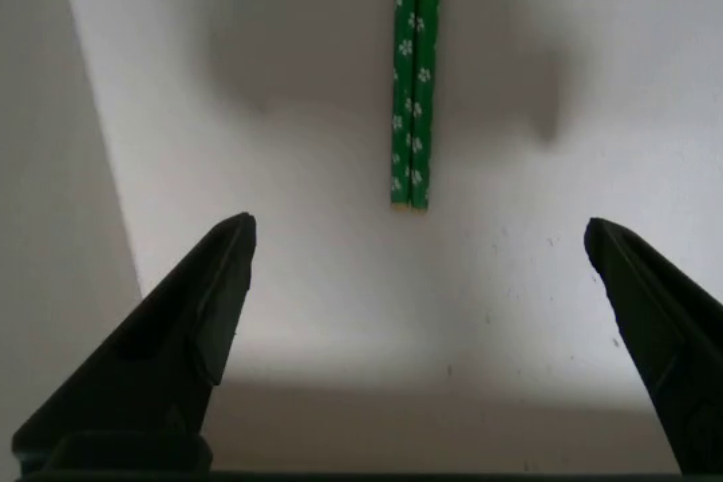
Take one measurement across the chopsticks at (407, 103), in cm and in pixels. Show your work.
Actual size: about 1.3 cm
Edge pixels: (393, 103), (432, 105)
Size in pixels = sqrt((432 - 393)^2 + (105 - 103)^2) = 39 px
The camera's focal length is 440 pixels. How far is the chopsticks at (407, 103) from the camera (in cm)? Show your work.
Depth = focal length * actual size / size in pixels = 440 * 1.3 / 39 = 14.7 cm
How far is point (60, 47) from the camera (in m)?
0.146
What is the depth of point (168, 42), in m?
0.152
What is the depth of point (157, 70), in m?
0.157
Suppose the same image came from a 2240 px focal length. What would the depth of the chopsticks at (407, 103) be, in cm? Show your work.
Depth = focal length * actual size / size in pixels = 2240 * 1.3 / 39 = 74.7 cm
